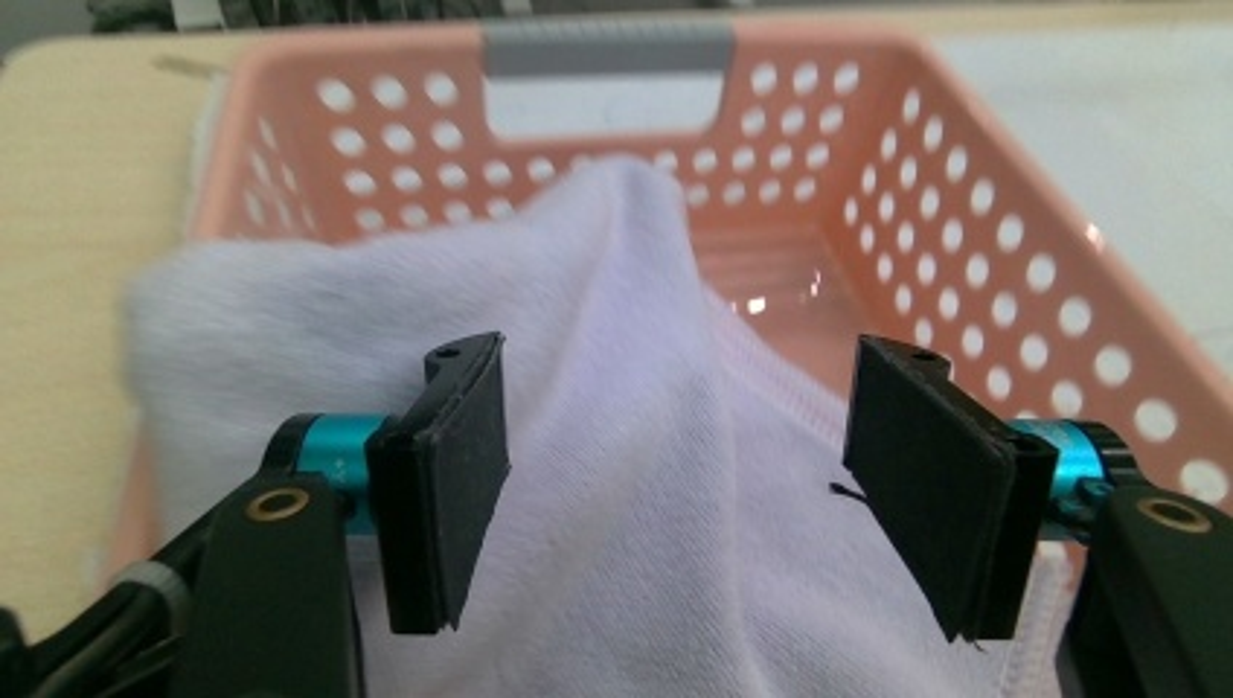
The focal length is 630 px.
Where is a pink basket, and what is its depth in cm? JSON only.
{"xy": [885, 225], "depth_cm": 22.8}
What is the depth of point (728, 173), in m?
0.236
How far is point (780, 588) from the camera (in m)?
0.169
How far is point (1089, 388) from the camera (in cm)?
15.8
